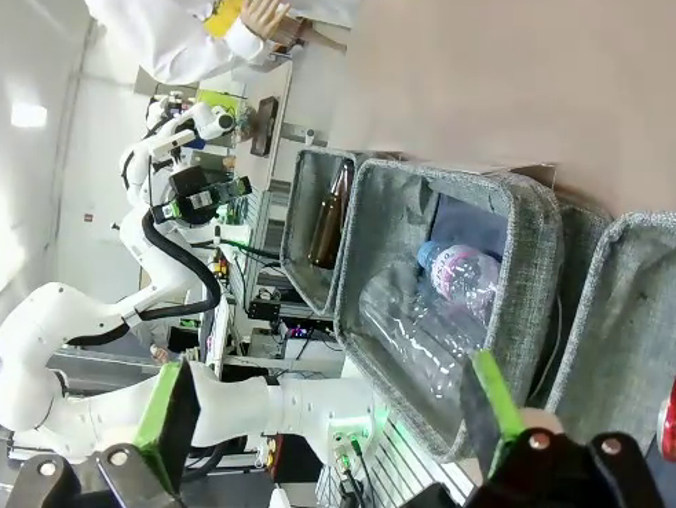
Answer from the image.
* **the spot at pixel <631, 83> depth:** 32.5 centimeters.
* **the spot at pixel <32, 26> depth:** 342.2 centimeters.
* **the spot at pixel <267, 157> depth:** 218.7 centimeters.
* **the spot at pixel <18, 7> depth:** 306.4 centimeters.
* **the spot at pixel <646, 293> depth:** 27.6 centimeters.
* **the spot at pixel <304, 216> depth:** 89.3 centimeters.
